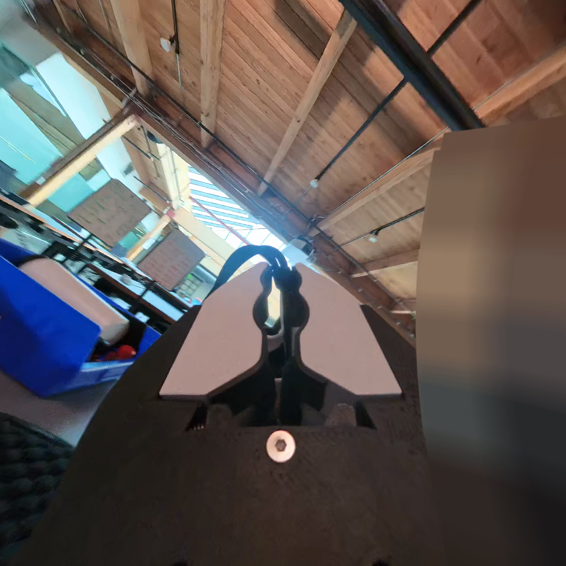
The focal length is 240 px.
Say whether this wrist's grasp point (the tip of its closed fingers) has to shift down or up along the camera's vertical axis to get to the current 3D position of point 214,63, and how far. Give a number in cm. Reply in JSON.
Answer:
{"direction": "up", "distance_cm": 266.8}

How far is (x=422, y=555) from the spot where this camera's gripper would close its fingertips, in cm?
12.1

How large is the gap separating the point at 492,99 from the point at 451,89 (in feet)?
1.523

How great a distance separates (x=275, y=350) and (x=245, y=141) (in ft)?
14.502

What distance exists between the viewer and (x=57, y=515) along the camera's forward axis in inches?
1.72

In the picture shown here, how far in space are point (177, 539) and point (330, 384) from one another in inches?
1.69

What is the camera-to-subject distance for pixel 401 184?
115.08 inches

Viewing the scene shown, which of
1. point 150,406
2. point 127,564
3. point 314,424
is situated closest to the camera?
point 127,564

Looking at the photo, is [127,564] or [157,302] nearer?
[127,564]

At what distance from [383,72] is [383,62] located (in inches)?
2.74

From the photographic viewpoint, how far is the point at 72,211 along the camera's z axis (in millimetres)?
1232

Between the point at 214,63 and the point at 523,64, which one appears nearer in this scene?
the point at 523,64

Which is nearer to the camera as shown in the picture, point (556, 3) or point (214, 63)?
point (556, 3)

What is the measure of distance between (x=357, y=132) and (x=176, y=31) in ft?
8.506

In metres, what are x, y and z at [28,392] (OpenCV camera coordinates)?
(-0.307, 0.131, 0.286)

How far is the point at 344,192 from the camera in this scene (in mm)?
3574

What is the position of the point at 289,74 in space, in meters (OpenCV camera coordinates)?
(0.076, -2.293, 2.607)

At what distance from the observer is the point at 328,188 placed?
3.685m

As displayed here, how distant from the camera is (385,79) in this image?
7.041ft

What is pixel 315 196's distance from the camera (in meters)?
4.017

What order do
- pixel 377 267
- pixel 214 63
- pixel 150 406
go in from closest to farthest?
pixel 150 406
pixel 214 63
pixel 377 267

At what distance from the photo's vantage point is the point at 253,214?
14.889 ft

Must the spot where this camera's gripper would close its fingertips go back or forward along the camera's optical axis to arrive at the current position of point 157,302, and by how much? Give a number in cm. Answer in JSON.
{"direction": "forward", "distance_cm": 177.7}

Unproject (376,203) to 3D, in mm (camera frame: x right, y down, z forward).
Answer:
(1337, -1139, 3392)

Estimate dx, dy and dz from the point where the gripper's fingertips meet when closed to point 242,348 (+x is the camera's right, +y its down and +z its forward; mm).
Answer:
(-12, 31, -67)

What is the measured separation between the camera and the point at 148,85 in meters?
3.914

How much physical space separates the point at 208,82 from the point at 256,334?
4037 millimetres
